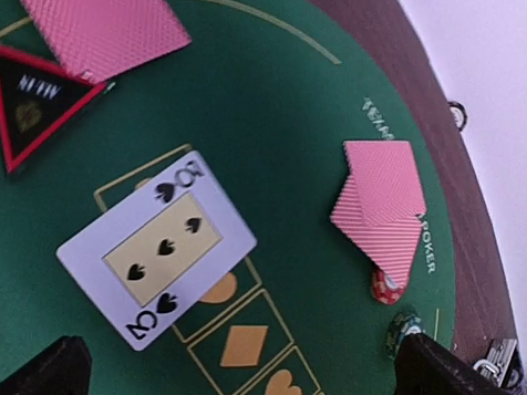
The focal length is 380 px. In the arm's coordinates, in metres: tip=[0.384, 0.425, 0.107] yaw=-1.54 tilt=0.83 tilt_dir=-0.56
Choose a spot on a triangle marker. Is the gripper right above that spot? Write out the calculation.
Triangle marker: pixel (39, 96)
Spot straight below the gripper: (146, 317)
Error right in the image: about -0.058 m
Error up in the image: about 0.098 m
Image right, in the arm's axes = (cos(yaw), sin(yaw)) = (cos(-1.54), sin(-1.54)) = (0.031, -1.000)
Image up, in the arm's axes = (-sin(yaw), cos(yaw)) = (1.000, 0.031)
Move = error right * image right + error up * image up = -0.058 * (0.031, -1.000) + 0.098 * (1.000, 0.031) = (0.096, 0.061) m
New position = tip + move = (0.384, 0.425) + (0.096, 0.061) = (0.480, 0.486) m
Length of the move = sqrt(0.096^2 + 0.061^2) = 0.114 m
Lined up (within 0.02 m)? 0.114 >= 0.02, so no
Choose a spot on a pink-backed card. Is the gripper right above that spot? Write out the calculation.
Pink-backed card: pixel (93, 2)
Spot straight below the gripper: (146, 317)
Error right in the image: about -0.040 m
Error up in the image: about 0.156 m
Image right, in the arm's axes = (cos(yaw), sin(yaw)) = (cos(-1.54), sin(-1.54)) = (0.031, -1.000)
Image up, in the arm's axes = (-sin(yaw), cos(yaw)) = (1.000, 0.031)
Move = error right * image right + error up * image up = -0.040 * (0.031, -1.000) + 0.156 * (1.000, 0.031) = (0.155, 0.045) m
New position = tip + move = (0.384, 0.425) + (0.155, 0.045) = (0.539, 0.470) m
Length of the move = sqrt(0.155^2 + 0.045^2) = 0.161 m
Lined up (within 0.02 m)? 0.161 >= 0.02, so no
